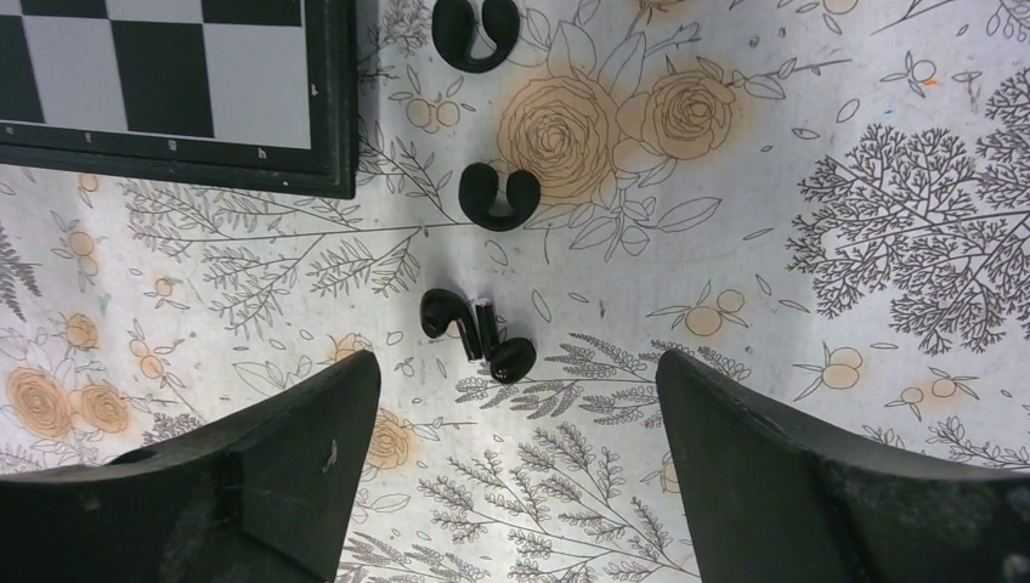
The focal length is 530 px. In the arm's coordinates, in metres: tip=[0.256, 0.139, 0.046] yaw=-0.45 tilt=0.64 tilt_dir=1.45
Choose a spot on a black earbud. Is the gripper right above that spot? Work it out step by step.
Black earbud: pixel (463, 24)
Where the gripper would land: (546, 317)
Error right in the picture ≈ -0.024 m
Error up in the picture ≈ 0.095 m
Picture right, in the arm's axes = (cos(yaw), sin(yaw)) = (cos(-0.45), sin(-0.45)) = (0.900, -0.435)
Picture up, in the arm's axes = (-sin(yaw), cos(yaw)) = (0.435, 0.900)
Move = error right · picture right + error up · picture up = -0.024 · (0.900, -0.435) + 0.095 · (0.435, 0.900) = (0.020, 0.096) m
Goal = tip + move = (0.256, 0.139) + (0.020, 0.096) = (0.276, 0.235) m
Length of the move = √(0.020² + 0.096²) = 0.098 m
Lined up (within 0.02 m)? 0.098 ≥ 0.02, so no
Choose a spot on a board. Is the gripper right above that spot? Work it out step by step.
Board: pixel (165, 90)
Where the gripper would land: (546, 317)
Error right in the picture ≈ -0.126 m
Error up in the picture ≈ 0.078 m
Picture right, in the arm's axes = (cos(yaw), sin(yaw)) = (cos(-0.45), sin(-0.45)) = (0.900, -0.435)
Picture up, in the arm's axes = (-sin(yaw), cos(yaw)) = (0.435, 0.900)
Move = error right · picture right + error up · picture up = -0.126 · (0.900, -0.435) + 0.078 · (0.435, 0.900) = (-0.079, 0.125) m
Goal = tip + move = (0.256, 0.139) + (-0.079, 0.125) = (0.177, 0.264) m
Length of the move = √((-0.079)² + 0.125²) = 0.148 m
Lined up (within 0.02 m)? 0.148 ≥ 0.02, so no
